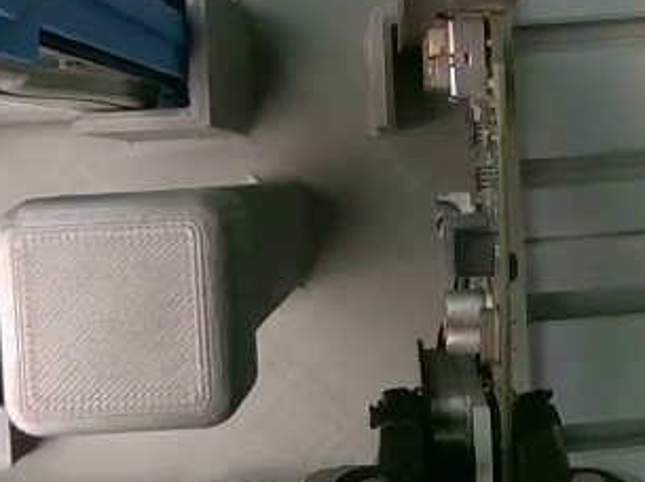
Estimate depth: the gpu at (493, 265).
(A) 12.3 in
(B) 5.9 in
(B)
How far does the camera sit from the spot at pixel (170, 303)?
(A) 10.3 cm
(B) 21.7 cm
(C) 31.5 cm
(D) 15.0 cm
(A)
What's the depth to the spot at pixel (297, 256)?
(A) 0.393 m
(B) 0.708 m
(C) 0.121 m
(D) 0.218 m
(D)
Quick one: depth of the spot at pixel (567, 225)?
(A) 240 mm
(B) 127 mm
(A)
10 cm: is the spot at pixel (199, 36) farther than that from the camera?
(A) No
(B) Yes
(B)
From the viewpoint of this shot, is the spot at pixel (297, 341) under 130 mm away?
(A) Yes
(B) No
(B)
